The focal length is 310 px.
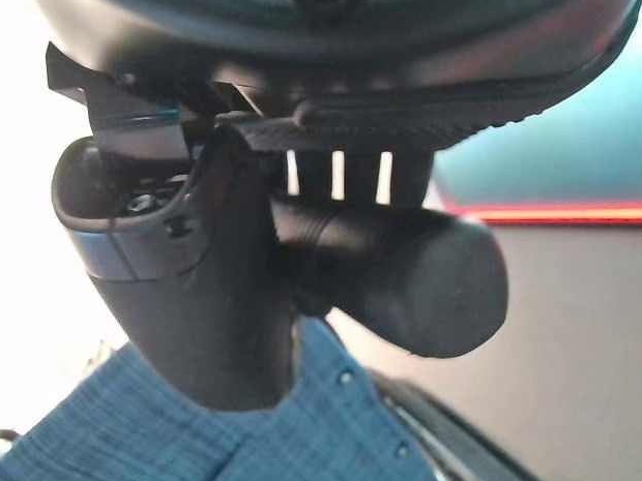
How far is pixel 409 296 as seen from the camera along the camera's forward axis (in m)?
0.069

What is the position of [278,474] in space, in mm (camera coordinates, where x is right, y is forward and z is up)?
(-22, 158, -122)

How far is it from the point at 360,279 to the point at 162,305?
45mm

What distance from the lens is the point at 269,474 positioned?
0.512 ft

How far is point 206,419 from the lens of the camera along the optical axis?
0.141m

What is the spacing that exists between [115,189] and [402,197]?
0.082 meters

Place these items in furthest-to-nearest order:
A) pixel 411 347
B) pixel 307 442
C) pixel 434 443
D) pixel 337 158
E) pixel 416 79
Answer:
pixel 434 443, pixel 307 442, pixel 337 158, pixel 411 347, pixel 416 79

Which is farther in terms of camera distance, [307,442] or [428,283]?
[307,442]

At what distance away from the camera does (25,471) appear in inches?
5.15

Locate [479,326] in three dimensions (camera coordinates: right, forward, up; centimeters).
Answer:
(3.9, 7.7, -2.1)

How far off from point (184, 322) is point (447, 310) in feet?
0.195

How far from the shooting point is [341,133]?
3.00 inches

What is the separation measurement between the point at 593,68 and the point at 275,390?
98 millimetres

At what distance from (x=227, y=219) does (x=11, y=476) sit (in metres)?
0.171

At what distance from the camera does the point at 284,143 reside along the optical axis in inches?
3.35

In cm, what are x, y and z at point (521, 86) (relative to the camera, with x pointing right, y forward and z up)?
(3.4, 5.5, 2.6)

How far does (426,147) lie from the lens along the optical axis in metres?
0.084

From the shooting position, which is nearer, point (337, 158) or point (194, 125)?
point (194, 125)

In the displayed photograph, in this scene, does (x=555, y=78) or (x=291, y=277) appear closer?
(x=555, y=78)

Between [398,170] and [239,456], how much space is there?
15.2 centimetres

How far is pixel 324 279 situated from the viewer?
0.280 feet

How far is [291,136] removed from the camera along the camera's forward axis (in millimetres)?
83

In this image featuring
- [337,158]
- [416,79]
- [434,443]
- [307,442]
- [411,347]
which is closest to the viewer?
[416,79]
